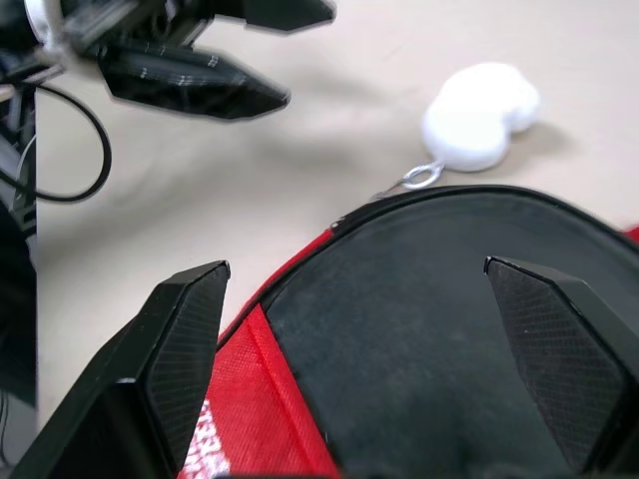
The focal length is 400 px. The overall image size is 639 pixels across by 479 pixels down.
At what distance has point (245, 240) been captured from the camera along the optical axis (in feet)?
0.772

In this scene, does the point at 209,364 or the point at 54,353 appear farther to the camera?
the point at 54,353

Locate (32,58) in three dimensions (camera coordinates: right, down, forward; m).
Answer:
(-0.124, -0.079, 0.171)

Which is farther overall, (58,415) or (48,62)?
(48,62)

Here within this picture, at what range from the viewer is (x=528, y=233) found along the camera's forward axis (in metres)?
0.184

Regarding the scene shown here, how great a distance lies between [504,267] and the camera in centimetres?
9.6

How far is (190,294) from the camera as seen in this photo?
0.078 m

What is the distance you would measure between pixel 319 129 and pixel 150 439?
0.242 metres

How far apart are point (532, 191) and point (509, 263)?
0.396 ft

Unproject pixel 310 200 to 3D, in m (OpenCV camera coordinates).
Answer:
(-0.003, -0.024, 0.243)

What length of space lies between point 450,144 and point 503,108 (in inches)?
1.43

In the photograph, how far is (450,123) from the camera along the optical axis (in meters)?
0.220

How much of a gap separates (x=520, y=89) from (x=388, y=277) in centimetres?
13.9

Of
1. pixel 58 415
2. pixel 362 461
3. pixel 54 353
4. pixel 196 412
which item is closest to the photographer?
pixel 58 415

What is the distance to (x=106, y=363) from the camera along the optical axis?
0.061 meters

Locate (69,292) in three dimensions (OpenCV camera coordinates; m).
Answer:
(-0.154, 0.034, 0.246)

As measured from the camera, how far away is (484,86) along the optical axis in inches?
8.81

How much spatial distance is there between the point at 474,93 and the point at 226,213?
16.4cm

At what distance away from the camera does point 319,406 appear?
0.517 feet

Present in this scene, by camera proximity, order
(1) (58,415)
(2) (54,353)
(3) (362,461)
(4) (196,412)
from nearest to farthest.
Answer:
(1) (58,415) → (4) (196,412) → (3) (362,461) → (2) (54,353)

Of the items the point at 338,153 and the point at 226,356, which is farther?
the point at 338,153

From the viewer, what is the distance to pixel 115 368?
6.0 cm

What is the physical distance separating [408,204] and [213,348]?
0.146 meters
